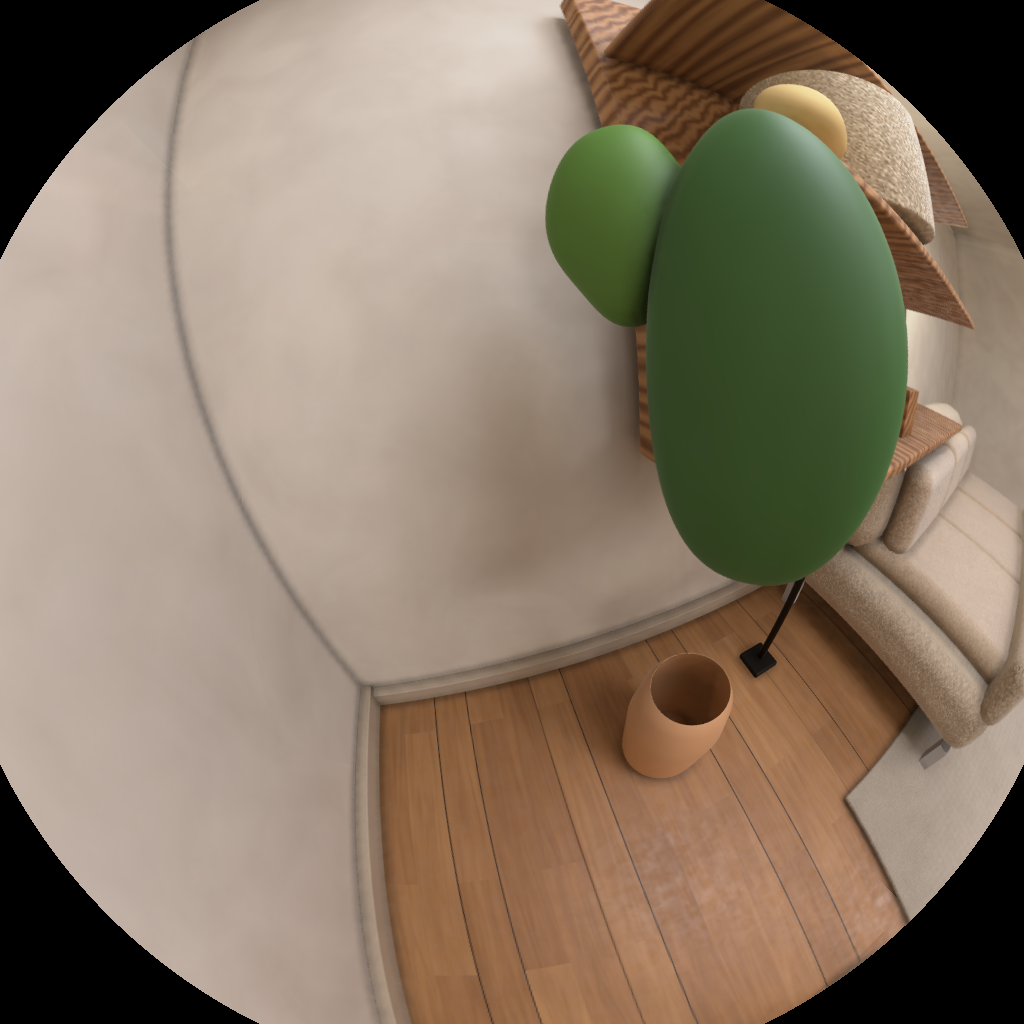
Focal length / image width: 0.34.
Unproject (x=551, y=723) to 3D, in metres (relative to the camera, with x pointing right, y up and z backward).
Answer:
(0.143, -0.764, -1.077)

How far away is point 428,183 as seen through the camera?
1.601 feet

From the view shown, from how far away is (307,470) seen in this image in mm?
755

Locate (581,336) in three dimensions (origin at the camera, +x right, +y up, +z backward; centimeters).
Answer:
(16.6, 41.8, -73.7)

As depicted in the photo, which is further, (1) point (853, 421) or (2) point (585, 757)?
(2) point (585, 757)

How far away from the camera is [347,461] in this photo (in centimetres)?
77.0

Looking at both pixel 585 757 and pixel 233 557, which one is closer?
pixel 233 557

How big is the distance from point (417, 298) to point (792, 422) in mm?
714

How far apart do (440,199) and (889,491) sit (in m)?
1.591

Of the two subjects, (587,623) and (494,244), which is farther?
(587,623)

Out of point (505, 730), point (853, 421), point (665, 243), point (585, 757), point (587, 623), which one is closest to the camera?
point (853, 421)

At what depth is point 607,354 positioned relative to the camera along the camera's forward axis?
77.0 centimetres

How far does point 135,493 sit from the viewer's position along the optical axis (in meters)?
0.368

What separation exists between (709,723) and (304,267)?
54.62 inches

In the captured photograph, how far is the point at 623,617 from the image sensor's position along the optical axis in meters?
1.279

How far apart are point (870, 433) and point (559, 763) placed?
1199 mm

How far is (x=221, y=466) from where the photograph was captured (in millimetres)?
674

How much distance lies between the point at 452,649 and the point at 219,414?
1059 millimetres

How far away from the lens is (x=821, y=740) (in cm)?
68.2

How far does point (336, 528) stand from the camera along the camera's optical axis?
84.8cm

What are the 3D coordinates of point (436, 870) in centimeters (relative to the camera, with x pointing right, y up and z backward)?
(-23.3, -110.4, -62.6)

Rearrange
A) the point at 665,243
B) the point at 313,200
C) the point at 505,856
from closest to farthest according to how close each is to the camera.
the point at 665,243, the point at 313,200, the point at 505,856

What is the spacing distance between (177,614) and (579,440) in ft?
3.361
